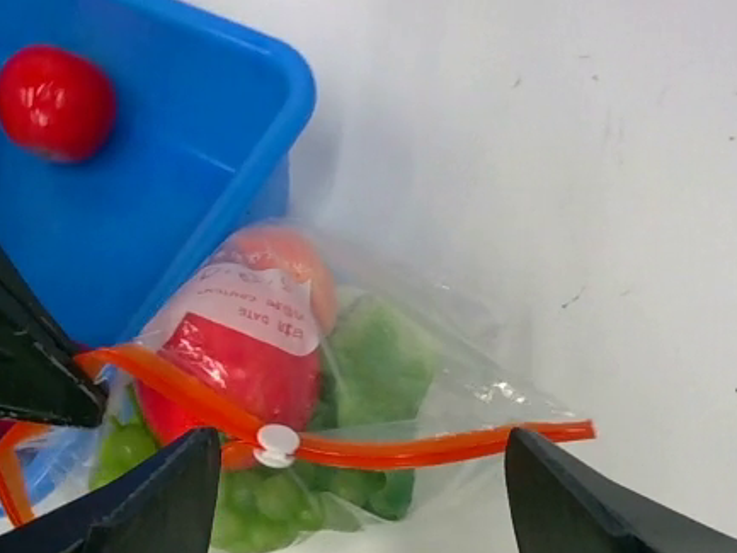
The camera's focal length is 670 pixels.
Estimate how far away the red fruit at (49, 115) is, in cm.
47.2
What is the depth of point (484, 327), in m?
0.462
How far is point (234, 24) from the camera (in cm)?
39.7
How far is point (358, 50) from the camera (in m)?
0.540
